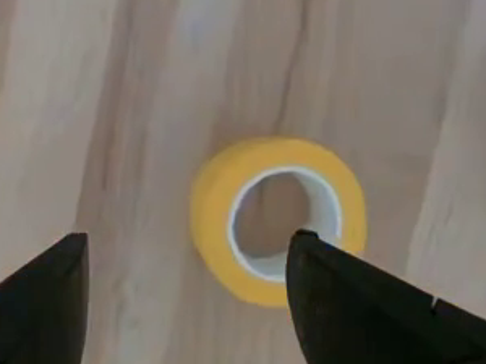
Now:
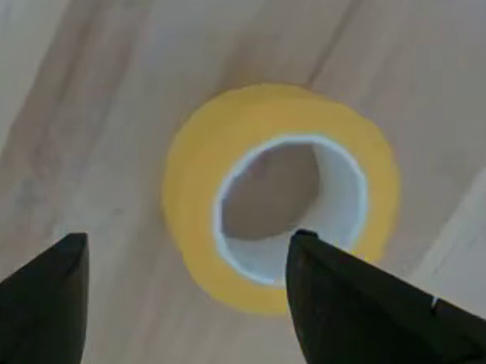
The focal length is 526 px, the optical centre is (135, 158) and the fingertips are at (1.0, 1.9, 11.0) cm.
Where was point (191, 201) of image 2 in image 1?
[211, 231]
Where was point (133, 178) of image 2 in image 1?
[169, 230]
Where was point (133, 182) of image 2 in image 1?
[170, 232]
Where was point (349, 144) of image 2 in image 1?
[316, 168]
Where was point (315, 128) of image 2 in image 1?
[288, 161]
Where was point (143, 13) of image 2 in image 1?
[147, 114]
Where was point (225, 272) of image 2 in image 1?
[246, 279]
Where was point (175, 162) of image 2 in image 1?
[194, 208]
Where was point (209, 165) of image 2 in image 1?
[218, 202]
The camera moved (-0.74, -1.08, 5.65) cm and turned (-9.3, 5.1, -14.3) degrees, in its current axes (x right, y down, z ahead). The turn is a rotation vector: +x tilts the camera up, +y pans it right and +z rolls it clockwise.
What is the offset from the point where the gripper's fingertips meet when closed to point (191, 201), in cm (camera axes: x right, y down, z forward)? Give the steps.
Same point in image 1: (211, 231)
Lens distortion: small
Corrected for the turn = (211, 231) rotated by (9.3, -5.1, 14.3) degrees = (154, 156)
Disparity in y = 156 - 201 = -45 px
Pixels from centre = 156 - 158 = -2 px
Depth = (focal length * move down - pixels from centre * move ahead) / disparity = (526 * (-1.08) - (-2) * 5.65) / (-45) = (-568.08 - (-11.3)) / (-45) = -556.78 / (-45) = 12.4 cm
Right of the camera = (x - centre x) * depth / focal length = (191 - 135) * 12.4 / 526 = 1.3 cm
Down from the camera = (y - centre y) * depth / focal length = (201 - 158) * 12.4 / 526 = 1.0 cm
Offset = (right, down, depth) - fingertips = (1.3, 1.0, 12.4) - (1.0, 1.9, 11.0) = (0.3, -0.9, 1.4) cm
Between the fingers? no
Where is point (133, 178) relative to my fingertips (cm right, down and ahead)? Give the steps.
Same point in image 1: (169, 230)
Lens distortion: small
Corrected for the turn = (169, 230) rotated by (9.3, -5.1, 14.3) degrees = (114, 145)
Disparity in y = 145 - 178 = -33 px
Pixels from centre = 145 - 158 = -13 px
Depth = (focal length * move down - pixels from centre * move ahead) / disparity = (526 * (-1.08) - (-13) * 5.65) / (-33) = (-568.08 - (-73.45)) / (-33) = -494.63 / (-33) = 15.0 cm
Right of the camera = (x - centre x) * depth / focal length = (133 - 135) * 15.0 / 526 = -0.1 cm
Down from the camera = (y - centre y) * depth / focal length = (178 - 158) * 15.0 / 526 = 0.6 cm
Offset = (right, down, depth) - fingertips = (-0.1, 0.6, 15.0) - (1.0, 1.9, 11.0) = (-1.1, -1.3, 4.0) cm
Between the fingers? no
